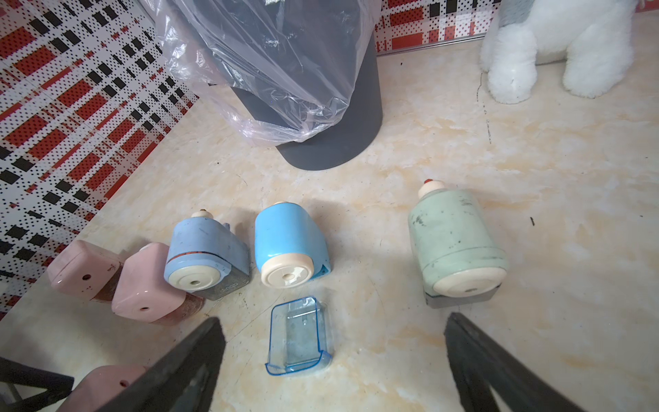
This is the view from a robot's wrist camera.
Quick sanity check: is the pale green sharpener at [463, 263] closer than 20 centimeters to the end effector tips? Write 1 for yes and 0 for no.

1

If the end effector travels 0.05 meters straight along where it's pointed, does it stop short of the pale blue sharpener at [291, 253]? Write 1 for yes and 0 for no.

1

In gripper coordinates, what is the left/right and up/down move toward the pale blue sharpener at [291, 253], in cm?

3.8 centimeters left, then 4.4 centimeters down

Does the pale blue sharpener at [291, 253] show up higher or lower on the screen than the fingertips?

higher

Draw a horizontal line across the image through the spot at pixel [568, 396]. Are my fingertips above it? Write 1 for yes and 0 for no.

1

